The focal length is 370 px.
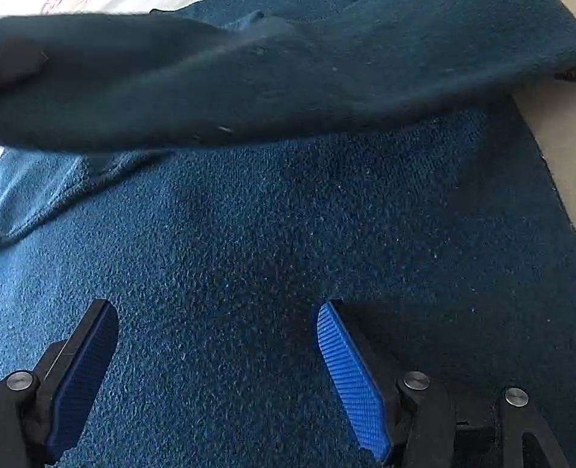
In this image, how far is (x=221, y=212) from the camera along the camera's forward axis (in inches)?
6.56

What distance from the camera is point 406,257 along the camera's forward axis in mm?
124

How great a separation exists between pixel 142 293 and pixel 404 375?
4.91 inches

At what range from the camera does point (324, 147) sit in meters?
0.16

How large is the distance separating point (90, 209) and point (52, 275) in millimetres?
50

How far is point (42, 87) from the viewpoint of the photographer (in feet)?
0.44

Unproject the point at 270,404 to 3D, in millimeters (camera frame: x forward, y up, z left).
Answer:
(118, -58, 4)

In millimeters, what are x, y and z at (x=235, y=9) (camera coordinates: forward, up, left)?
(262, 181, 36)

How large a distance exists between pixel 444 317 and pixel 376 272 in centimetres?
2.9

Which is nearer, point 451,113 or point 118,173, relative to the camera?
point 451,113

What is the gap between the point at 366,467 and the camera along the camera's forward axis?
0.10 metres

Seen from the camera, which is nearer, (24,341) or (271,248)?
(271,248)

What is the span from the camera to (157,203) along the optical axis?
0.618ft

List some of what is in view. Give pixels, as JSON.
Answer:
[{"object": "sleeve", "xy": [228, 88]}]

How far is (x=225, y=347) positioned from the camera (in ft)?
0.44

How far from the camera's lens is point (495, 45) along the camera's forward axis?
133 millimetres

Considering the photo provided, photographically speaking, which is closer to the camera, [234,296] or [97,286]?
[234,296]

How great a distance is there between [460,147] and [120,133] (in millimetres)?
137
